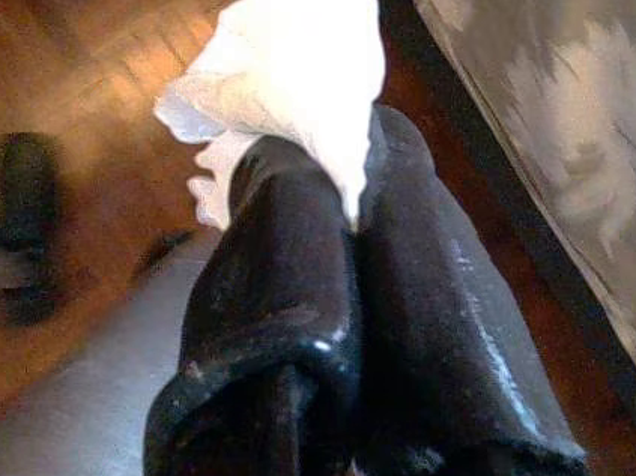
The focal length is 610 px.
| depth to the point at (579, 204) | 15in |
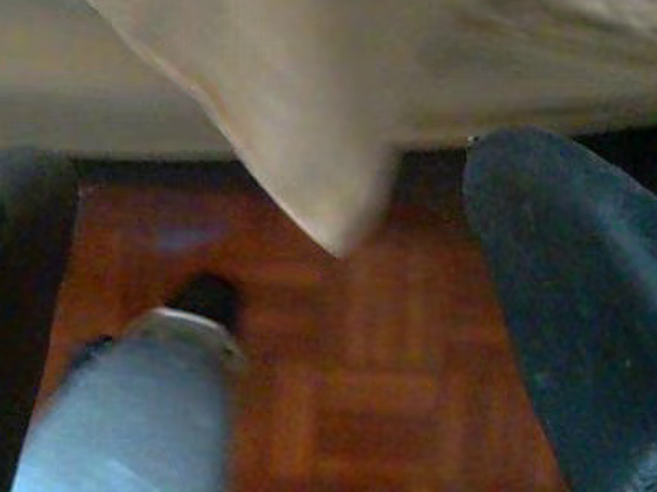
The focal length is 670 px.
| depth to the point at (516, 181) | 3in |
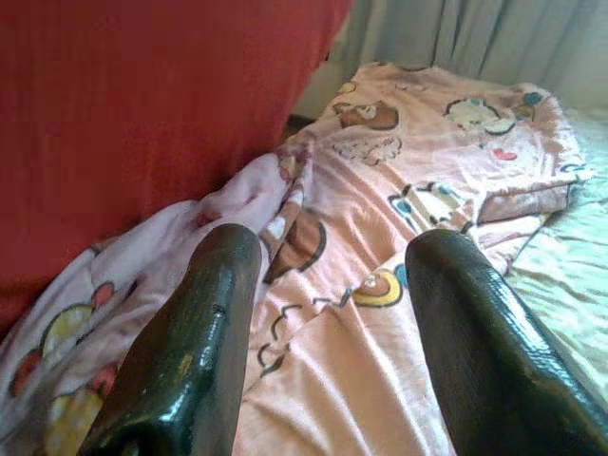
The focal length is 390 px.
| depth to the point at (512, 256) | 24in |
